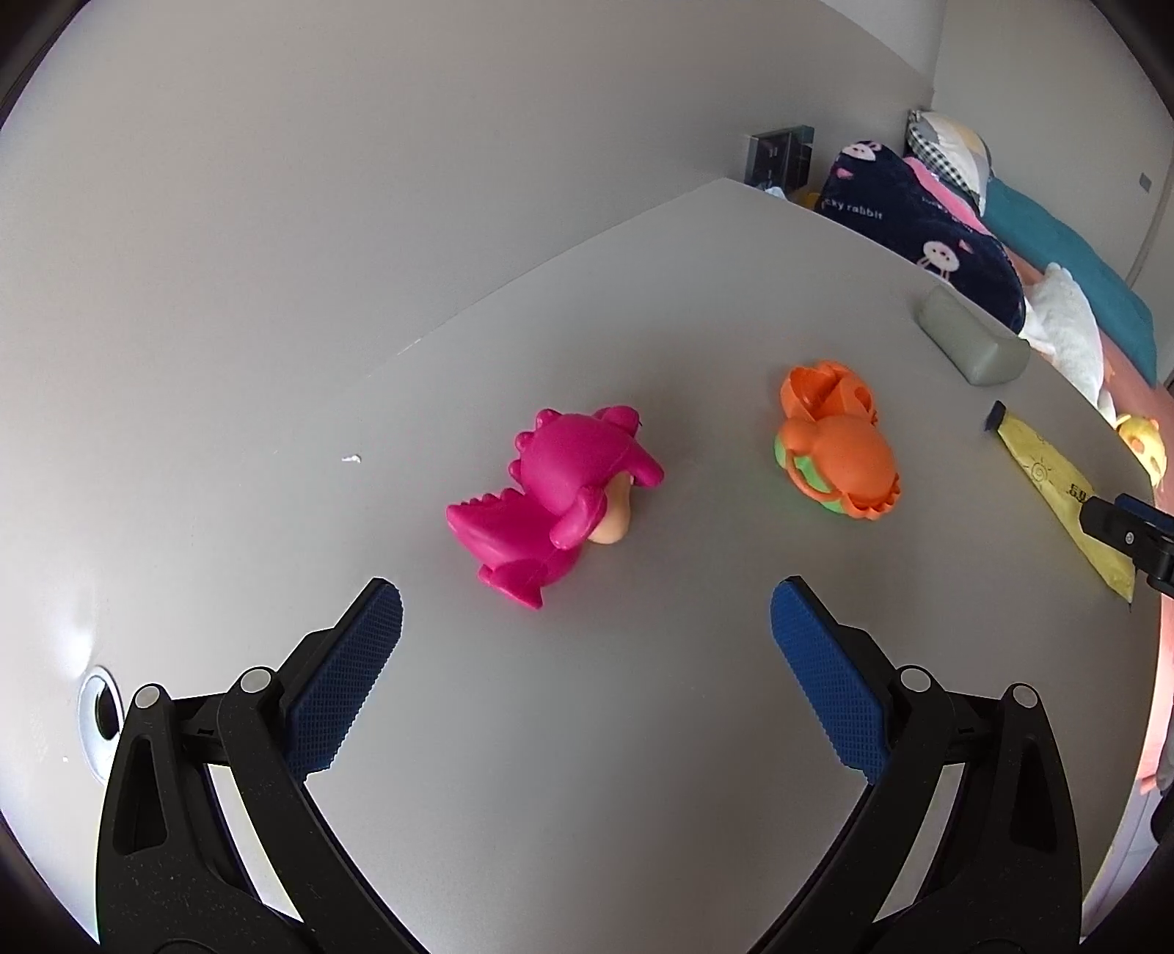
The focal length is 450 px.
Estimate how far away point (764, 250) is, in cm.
25.5
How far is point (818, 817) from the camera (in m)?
0.094
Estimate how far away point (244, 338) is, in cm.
13.8
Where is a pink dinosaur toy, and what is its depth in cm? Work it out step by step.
Location: (577, 468)
Opposite edges: (481, 579), (638, 415)
Apparent size = sqrt((638 - 481)**2 + (579 - 415)**2) = 227 px
Physical size ~ 6.7 cm
Distance = focal length * physical size / apparent size = 450 * 6.7 / 227 = 13.3 cm
